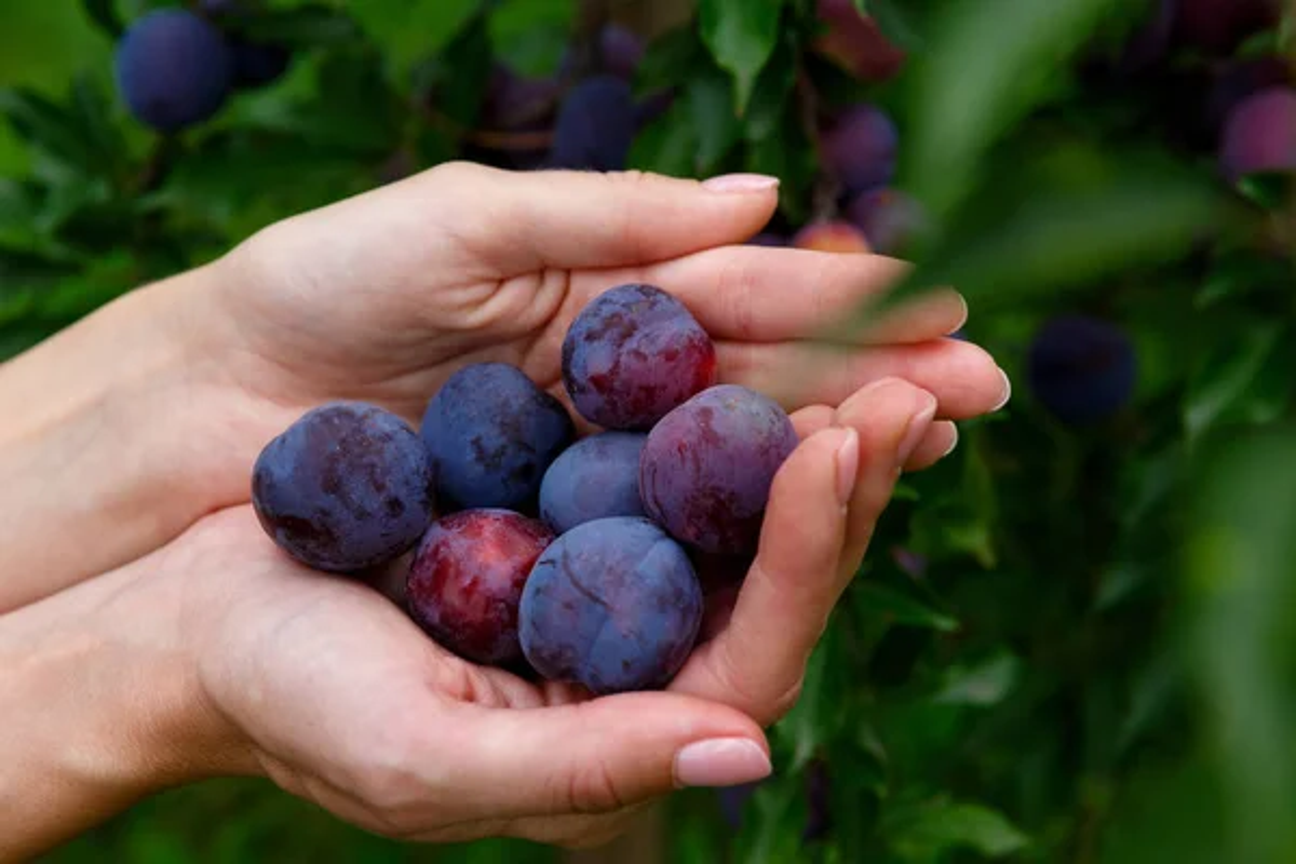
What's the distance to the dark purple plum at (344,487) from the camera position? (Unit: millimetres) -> 460 millimetres
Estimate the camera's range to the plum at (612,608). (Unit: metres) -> 0.427 metres
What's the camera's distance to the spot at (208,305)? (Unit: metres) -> 0.563 metres
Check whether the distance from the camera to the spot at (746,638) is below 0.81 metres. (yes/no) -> yes
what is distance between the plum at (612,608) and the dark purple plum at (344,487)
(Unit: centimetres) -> 7.4 centimetres
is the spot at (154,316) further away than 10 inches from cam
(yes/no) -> yes
